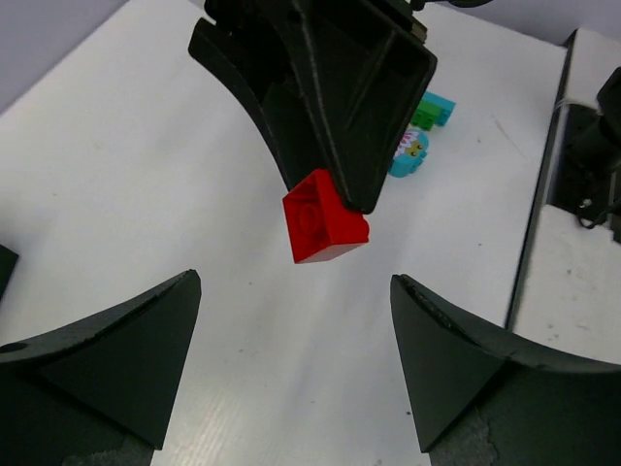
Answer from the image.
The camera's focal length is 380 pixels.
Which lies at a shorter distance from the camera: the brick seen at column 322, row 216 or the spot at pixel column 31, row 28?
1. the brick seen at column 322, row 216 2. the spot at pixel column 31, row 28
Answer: 1
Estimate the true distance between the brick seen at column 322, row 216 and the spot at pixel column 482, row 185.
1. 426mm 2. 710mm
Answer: 1
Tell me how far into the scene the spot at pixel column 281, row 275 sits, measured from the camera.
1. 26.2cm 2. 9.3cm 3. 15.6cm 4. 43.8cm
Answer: 4
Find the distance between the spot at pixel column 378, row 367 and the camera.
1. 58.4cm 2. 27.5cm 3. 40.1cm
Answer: 3
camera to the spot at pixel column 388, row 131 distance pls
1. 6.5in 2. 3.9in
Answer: 1
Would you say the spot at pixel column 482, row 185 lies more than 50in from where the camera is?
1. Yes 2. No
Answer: 2
